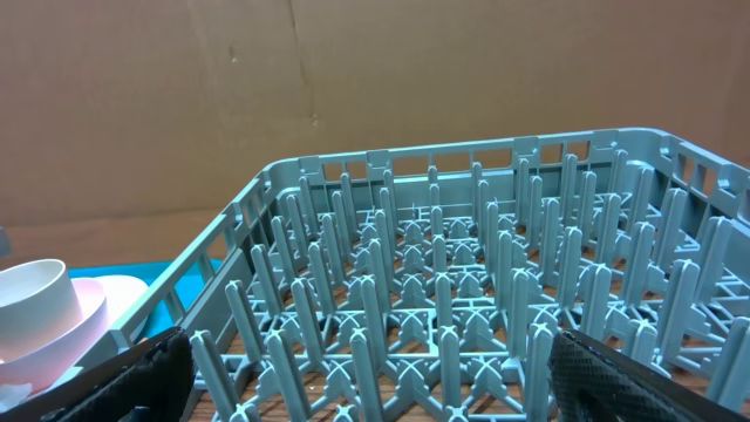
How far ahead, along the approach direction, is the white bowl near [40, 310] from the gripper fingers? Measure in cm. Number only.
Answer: 17.5
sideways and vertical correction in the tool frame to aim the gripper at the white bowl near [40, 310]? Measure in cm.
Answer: left 27.6 and down 13.4
